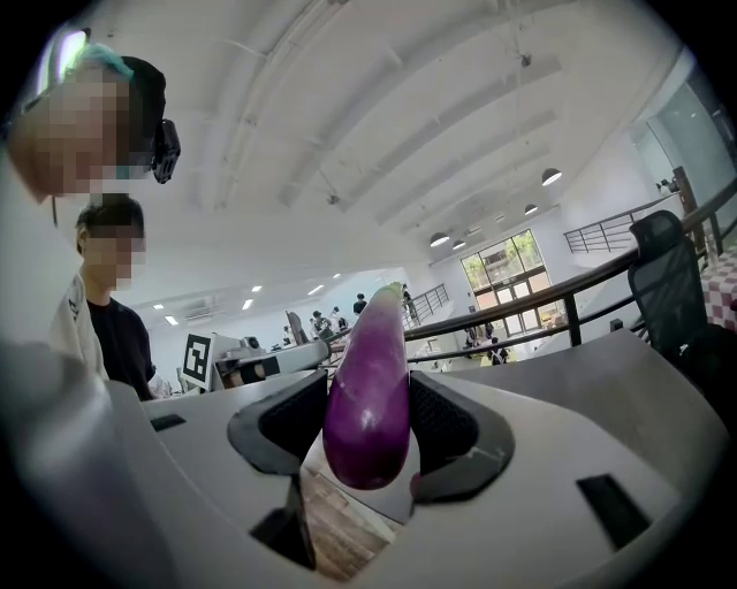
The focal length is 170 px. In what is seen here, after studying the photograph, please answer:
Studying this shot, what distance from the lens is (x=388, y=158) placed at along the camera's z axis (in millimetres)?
3294

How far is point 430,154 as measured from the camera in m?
3.391

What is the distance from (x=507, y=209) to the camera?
5.658 meters

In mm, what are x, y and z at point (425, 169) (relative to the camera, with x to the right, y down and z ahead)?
(1441, -2983, 3917)

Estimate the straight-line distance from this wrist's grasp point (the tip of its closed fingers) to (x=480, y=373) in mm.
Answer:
972

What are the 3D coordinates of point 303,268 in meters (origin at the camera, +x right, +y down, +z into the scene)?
(-1.283, -0.298, 3.197)

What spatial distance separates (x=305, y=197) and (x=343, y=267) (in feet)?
5.746

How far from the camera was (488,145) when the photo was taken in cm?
318.3

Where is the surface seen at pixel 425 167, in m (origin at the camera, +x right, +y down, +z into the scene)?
(1.410, -2.977, 3.812)

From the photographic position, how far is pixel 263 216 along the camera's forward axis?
110.61 inches

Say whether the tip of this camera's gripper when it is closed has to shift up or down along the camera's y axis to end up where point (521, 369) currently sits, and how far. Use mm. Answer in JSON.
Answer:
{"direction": "down", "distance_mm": 348}

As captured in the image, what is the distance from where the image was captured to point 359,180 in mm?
3658

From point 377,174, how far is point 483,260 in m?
6.462

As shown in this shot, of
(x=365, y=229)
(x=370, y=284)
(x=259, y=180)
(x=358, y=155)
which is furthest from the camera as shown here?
(x=370, y=284)

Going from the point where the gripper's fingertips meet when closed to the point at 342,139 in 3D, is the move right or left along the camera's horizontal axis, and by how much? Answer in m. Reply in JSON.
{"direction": "left", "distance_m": 0.415}

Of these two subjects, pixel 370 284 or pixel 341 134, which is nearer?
pixel 341 134

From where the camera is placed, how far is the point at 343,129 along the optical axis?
6.781 ft

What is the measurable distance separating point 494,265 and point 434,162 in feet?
18.390

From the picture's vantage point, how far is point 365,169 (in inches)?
135.21

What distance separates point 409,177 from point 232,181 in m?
3.947

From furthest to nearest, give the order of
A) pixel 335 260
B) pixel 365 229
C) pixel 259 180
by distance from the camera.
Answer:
pixel 365 229 > pixel 335 260 > pixel 259 180

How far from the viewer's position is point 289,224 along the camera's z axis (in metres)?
3.200

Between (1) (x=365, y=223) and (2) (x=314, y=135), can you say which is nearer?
(2) (x=314, y=135)

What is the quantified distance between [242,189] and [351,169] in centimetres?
212.1

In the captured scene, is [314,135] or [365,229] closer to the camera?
[314,135]

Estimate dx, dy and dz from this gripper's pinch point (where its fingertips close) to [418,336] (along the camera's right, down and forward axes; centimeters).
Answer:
(36.3, 33.3, 110.9)

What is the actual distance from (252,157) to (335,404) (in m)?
3.201
